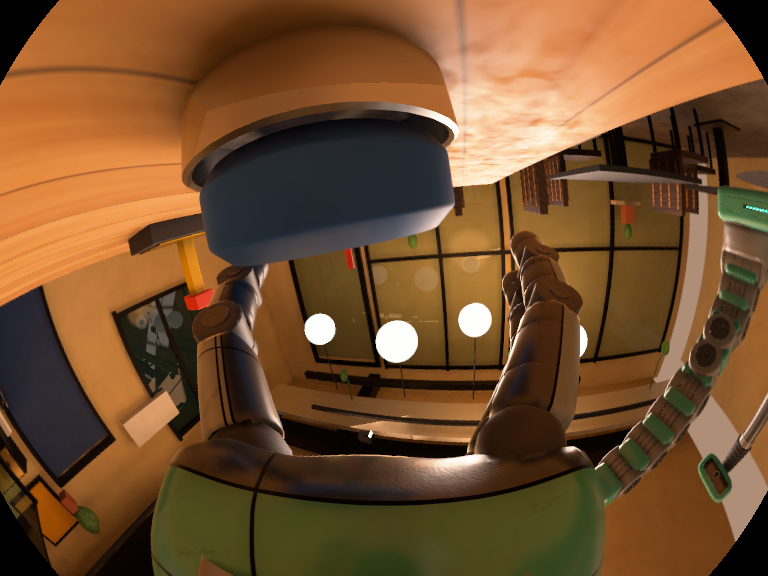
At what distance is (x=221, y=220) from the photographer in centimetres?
6.7

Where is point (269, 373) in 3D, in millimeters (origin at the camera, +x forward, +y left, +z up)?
(4456, 2170, -1620)

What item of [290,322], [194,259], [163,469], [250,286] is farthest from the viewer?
[290,322]

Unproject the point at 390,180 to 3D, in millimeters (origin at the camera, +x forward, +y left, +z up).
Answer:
(66, -2, 29)

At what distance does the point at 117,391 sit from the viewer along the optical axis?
1732 millimetres

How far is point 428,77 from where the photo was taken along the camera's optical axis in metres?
0.06

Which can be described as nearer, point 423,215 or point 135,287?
point 423,215

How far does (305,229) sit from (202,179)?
7.9 centimetres

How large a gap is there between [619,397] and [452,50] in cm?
389.5

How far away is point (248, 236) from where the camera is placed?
0.07 meters

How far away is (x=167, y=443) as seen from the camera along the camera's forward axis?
2.21 meters

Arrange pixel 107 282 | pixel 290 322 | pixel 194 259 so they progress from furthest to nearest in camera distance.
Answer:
pixel 290 322 > pixel 107 282 > pixel 194 259

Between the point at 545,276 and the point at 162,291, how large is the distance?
12.637 feet

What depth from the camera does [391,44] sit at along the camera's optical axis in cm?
5.2

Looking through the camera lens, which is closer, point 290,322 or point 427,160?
point 427,160

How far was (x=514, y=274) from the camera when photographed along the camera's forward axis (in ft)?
0.41

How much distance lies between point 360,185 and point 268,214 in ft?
0.08

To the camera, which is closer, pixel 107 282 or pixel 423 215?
pixel 423 215

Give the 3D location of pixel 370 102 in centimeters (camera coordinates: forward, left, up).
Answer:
(5.3, 0.3, 4.6)

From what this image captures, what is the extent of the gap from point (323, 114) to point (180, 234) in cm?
33.7

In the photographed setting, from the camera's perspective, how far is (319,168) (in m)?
0.06

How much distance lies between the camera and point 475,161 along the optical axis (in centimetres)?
34.8
